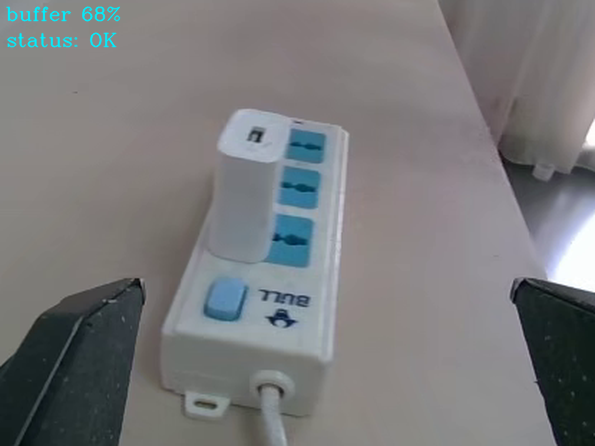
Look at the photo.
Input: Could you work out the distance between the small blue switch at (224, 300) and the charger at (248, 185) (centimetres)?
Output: 4
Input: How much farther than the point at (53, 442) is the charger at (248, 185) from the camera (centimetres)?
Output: 14
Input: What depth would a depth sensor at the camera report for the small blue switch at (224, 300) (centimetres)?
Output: 20
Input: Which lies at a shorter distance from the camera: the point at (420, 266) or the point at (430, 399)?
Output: point at (430, 399)
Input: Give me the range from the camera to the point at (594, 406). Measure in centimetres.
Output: 8
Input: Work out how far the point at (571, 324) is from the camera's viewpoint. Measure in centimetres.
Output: 8
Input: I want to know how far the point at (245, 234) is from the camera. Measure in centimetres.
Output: 21
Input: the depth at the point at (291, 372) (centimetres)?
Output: 19
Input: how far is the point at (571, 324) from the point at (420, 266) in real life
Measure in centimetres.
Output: 21
